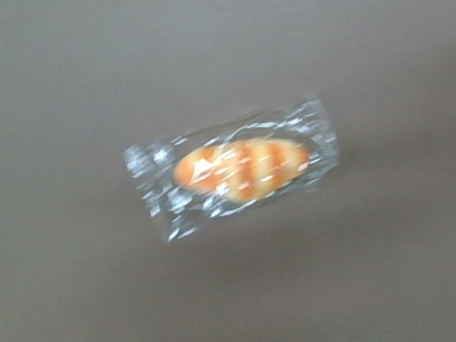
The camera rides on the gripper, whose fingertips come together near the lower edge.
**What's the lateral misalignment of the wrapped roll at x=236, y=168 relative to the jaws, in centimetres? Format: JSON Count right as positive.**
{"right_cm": -4}

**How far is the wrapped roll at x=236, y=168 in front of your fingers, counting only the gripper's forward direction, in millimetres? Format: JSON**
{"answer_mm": 311}

